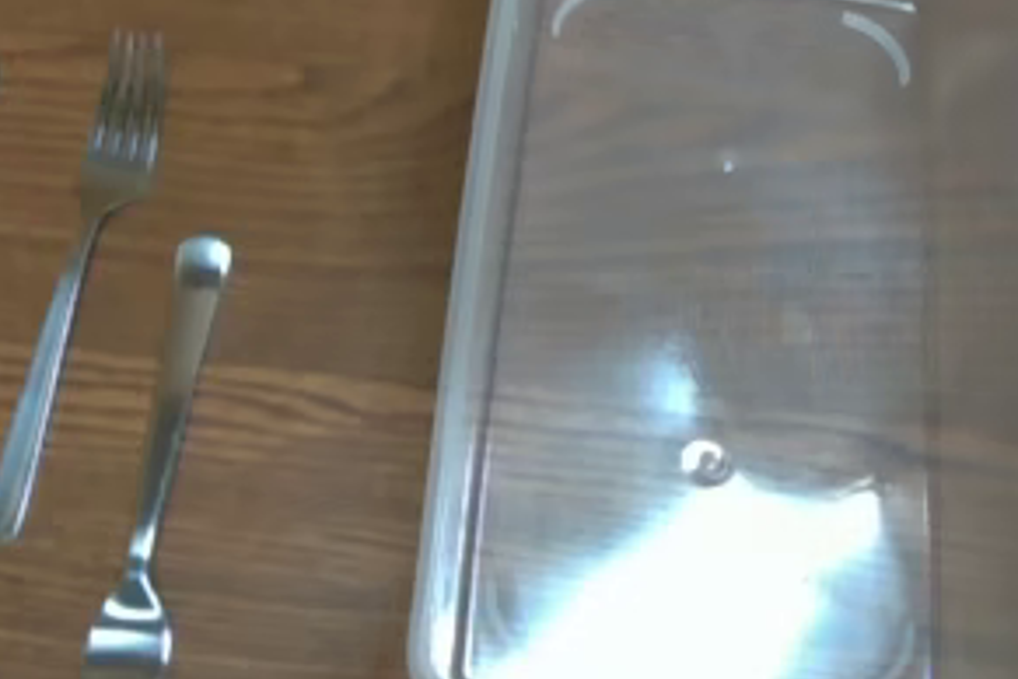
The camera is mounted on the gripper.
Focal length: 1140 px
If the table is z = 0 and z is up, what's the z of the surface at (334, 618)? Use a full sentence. Measured up from the table, the surface at (334, 618) is at 0.0 centimeters.
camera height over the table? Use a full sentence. The camera is 38.1 centimeters above the table.
